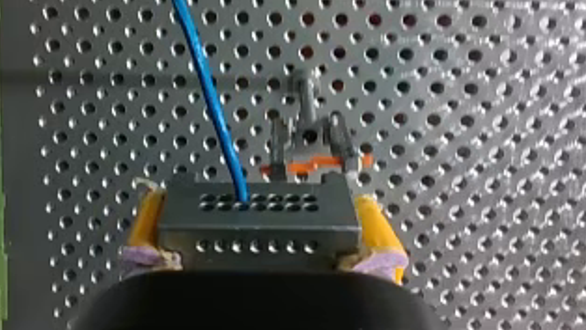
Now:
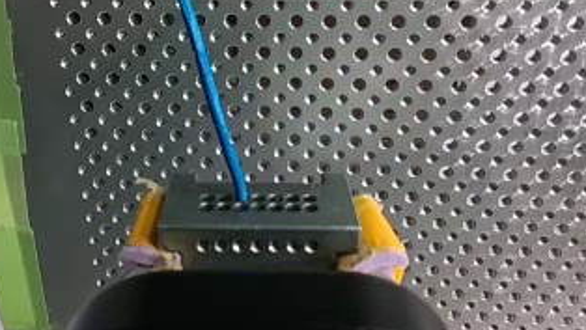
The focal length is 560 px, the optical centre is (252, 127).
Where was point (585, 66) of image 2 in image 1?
[531, 251]
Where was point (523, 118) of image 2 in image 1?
[479, 295]
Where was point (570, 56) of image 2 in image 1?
[517, 242]
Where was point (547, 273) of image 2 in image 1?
out of view
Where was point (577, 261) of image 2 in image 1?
out of view
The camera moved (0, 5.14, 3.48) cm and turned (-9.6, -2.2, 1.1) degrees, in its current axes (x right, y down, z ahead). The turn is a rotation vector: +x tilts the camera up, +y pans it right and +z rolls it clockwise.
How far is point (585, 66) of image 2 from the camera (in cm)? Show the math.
In image 1: (531, 251)
Lens distortion: small
With the camera's turn undone = (531, 251) rotated by (9.6, 2.2, -1.1) degrees = (553, 151)
Parallax in y = 151 - 66 = 85 px
Pixels from centre = 151 - 127 = 24 px
Depth = (focal length * move down - pixels from centre * move ahead) / parallax = (560 * 5.14 - 24 * 3.48) / 85 = (2878.4 - 83.52) / 85 = 2794.88 / 85 = 32.9 cm
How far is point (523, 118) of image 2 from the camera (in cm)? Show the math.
In image 1: (479, 295)
Lens distortion: small
With the camera's turn undone = (479, 295) rotated by (9.6, 2.2, -1.1) degrees = (498, 194)
Parallax in y = 194 - 118 = 76 px
Pixels from centre = 194 - 127 = 67 px
Depth = (focal length * move down - pixels from centre * move ahead) / parallax = (560 * 5.14 - 67 * 3.48) / 76 = (2878.4 - 233.16) / 76 = 2645.24 / 76 = 34.8 cm
